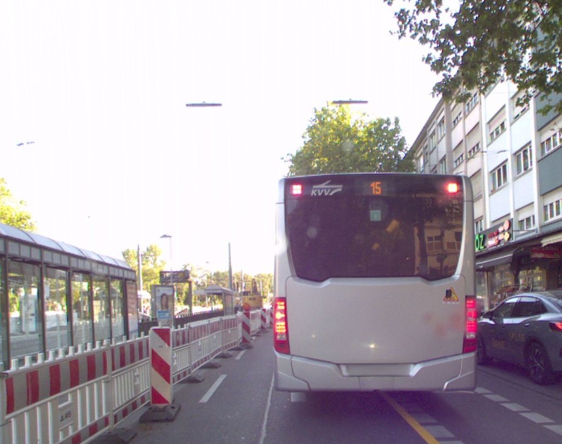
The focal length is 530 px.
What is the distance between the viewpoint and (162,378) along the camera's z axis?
7.03 meters

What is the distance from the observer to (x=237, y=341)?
17114 millimetres

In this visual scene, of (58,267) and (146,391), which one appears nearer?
(146,391)

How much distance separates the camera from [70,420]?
4719 mm

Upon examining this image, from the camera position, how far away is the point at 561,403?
696 cm

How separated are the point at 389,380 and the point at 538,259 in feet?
63.9

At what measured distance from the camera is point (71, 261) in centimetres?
1196

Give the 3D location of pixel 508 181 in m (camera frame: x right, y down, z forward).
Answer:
(11.96, -2.03, 27.11)

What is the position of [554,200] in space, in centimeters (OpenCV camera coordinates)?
(1137, -89, 2122)

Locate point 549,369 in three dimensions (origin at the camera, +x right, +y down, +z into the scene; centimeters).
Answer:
(449, 241, 816)

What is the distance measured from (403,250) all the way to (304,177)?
1509mm

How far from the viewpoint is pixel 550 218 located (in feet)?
70.8

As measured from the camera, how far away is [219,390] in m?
8.69

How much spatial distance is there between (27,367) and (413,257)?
167 inches

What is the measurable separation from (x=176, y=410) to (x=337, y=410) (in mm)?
2245

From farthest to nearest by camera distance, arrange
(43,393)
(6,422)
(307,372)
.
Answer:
(307,372), (43,393), (6,422)

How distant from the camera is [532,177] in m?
23.9

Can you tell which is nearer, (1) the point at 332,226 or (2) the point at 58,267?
(1) the point at 332,226

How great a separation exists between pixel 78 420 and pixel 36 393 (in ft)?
3.16

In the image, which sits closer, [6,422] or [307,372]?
[6,422]

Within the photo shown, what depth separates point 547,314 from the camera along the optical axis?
335 inches

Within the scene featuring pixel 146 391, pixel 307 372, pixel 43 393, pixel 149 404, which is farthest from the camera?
pixel 149 404

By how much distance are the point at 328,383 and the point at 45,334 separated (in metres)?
6.60
